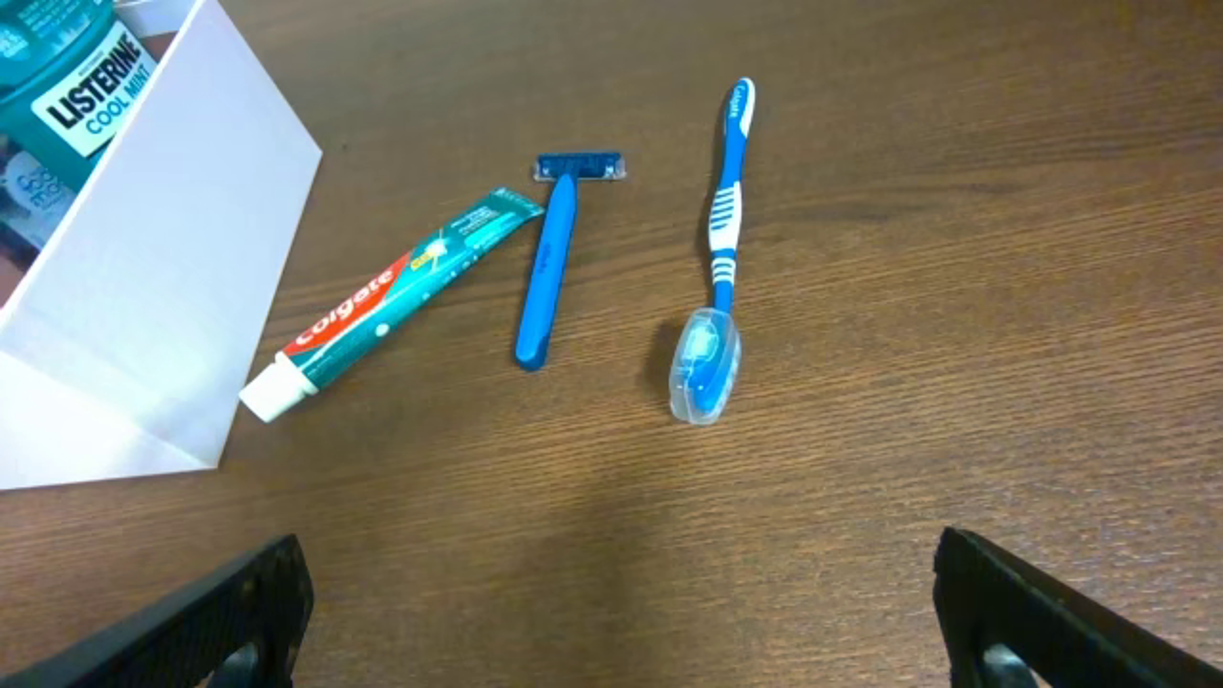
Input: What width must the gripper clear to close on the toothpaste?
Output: 0.02 m
